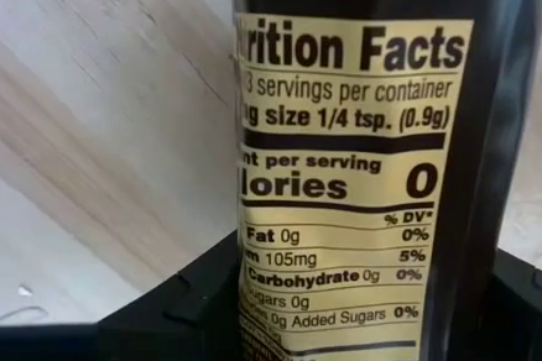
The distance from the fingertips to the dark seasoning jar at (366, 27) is 0.069 meters.
